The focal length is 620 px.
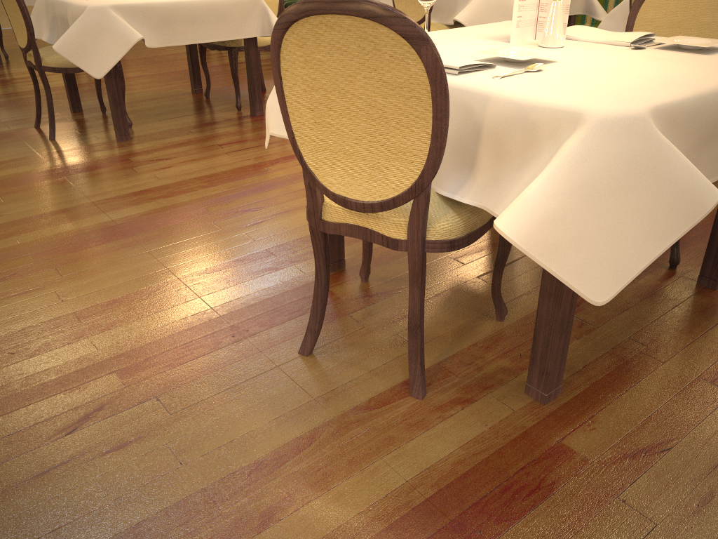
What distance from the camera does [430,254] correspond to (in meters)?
2.34

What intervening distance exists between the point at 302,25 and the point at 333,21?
0.27ft

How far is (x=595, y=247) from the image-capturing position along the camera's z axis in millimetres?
1212

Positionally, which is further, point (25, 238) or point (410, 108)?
point (25, 238)

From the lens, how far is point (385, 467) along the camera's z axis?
1.40 meters

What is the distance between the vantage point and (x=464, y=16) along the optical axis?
417 centimetres

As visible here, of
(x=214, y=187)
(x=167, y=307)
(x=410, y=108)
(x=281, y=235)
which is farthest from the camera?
(x=214, y=187)

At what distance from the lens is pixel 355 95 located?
1.34 metres

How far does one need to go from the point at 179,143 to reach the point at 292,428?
2.57m

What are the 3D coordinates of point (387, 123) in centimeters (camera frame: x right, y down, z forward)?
(6, -31, 134)

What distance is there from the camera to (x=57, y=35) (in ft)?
12.6

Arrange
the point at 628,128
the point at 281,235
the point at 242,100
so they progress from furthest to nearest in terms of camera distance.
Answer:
1. the point at 242,100
2. the point at 281,235
3. the point at 628,128

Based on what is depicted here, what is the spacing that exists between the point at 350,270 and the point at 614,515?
3.97 feet

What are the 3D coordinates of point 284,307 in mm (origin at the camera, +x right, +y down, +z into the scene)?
(-242, 121, 2013)

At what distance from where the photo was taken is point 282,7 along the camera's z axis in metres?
4.32

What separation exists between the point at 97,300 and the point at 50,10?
270 cm

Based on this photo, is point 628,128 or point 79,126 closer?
point 628,128

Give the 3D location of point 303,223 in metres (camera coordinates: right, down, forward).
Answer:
(-0.23, -0.19, 2.60)

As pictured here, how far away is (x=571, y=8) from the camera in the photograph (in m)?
4.74

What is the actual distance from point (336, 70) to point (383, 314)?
0.86 m

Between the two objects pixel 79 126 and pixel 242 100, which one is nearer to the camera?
pixel 79 126

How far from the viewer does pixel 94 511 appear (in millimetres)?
1300

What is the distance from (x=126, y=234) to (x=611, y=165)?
1960 mm
